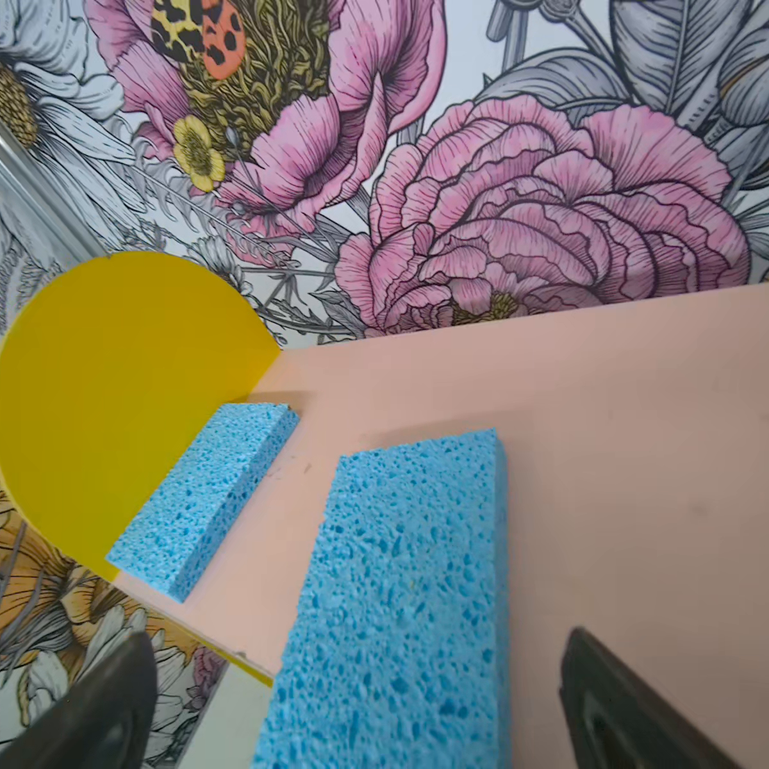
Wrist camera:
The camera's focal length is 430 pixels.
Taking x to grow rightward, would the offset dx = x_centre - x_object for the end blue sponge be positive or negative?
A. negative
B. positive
B.
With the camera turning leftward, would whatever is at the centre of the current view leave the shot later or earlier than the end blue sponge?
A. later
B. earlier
B.
